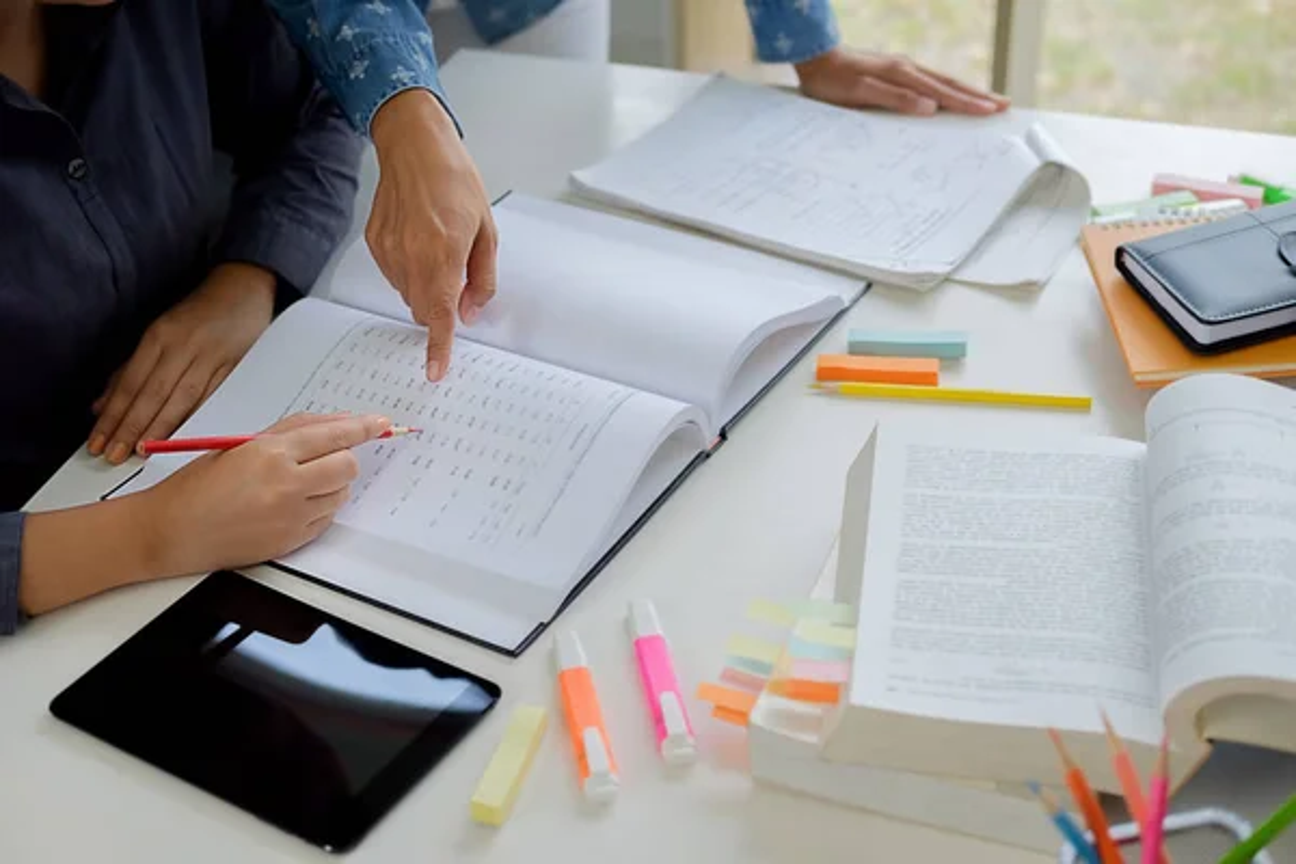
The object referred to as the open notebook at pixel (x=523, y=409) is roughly 45 cm long.
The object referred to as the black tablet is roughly 20 cm long.
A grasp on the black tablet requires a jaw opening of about 11 cm.
